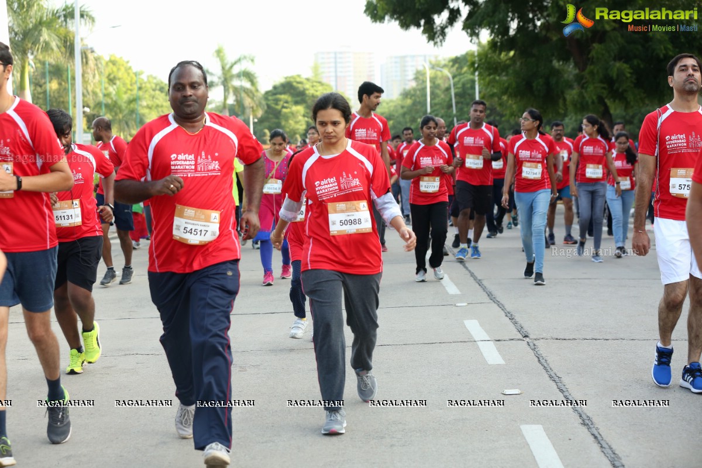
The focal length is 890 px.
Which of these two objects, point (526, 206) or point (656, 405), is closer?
point (656, 405)

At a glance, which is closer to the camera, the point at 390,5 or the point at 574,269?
the point at 574,269

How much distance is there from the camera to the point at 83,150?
833 cm

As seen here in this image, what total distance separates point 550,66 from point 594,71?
1.71 meters

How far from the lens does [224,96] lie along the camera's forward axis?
227 feet

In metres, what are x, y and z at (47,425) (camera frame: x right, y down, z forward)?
(-1.83, 1.16, 5.40)

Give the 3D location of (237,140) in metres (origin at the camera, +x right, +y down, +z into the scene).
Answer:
(-0.63, -0.52, 4.95)

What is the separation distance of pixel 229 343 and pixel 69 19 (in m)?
37.2

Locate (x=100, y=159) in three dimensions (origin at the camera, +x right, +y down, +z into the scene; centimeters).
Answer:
(-241, -72, 861)

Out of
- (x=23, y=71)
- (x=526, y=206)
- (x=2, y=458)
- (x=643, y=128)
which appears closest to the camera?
(x=2, y=458)

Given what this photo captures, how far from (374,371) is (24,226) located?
2750 millimetres

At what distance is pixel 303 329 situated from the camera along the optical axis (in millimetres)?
7977

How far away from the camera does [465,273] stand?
11.8m

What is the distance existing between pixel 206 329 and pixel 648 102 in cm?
2149

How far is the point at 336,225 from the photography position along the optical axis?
533cm

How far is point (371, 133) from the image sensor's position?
12.2 meters

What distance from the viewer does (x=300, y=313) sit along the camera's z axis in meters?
8.00

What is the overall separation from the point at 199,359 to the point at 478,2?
22902 millimetres

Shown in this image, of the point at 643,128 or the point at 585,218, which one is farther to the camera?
the point at 585,218

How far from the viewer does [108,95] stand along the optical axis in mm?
68875

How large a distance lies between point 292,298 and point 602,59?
54.9 feet

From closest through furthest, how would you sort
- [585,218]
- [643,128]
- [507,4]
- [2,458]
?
1. [2,458]
2. [643,128]
3. [585,218]
4. [507,4]

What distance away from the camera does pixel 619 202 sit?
44.5ft
